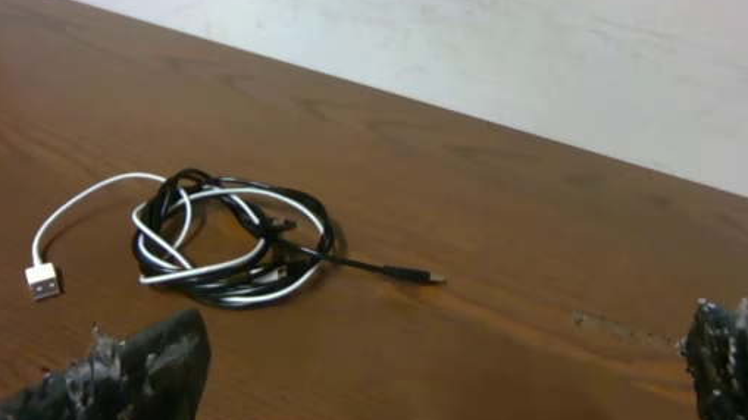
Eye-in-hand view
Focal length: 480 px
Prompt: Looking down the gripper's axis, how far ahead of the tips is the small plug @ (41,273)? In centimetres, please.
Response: 16.6 centimetres.

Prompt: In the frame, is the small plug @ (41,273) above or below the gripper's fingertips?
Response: Above.

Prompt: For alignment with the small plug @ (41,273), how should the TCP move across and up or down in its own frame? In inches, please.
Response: 9.6 inches left, 3.9 inches down.

